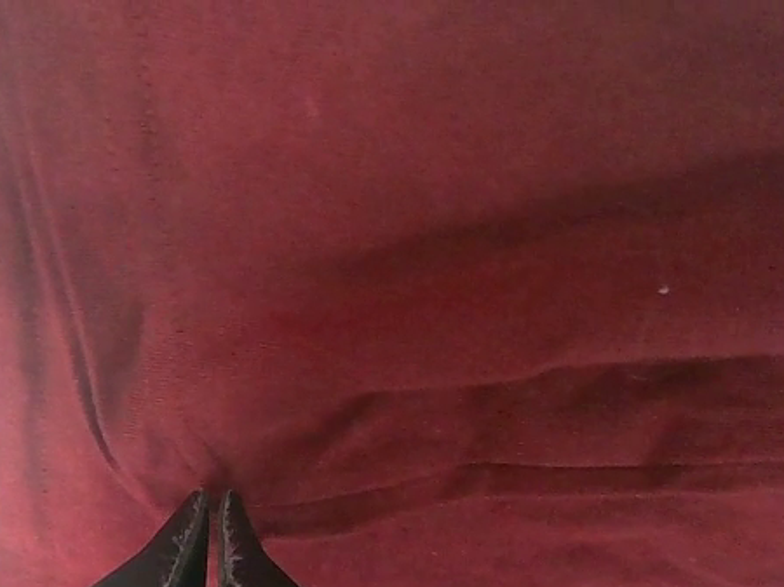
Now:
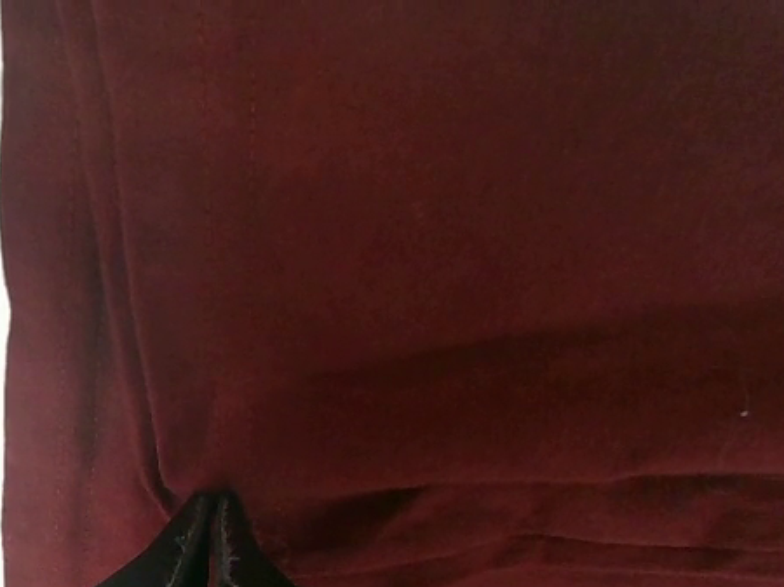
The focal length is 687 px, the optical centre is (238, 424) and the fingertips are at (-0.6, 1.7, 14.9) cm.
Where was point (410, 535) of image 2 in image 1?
[350, 465]
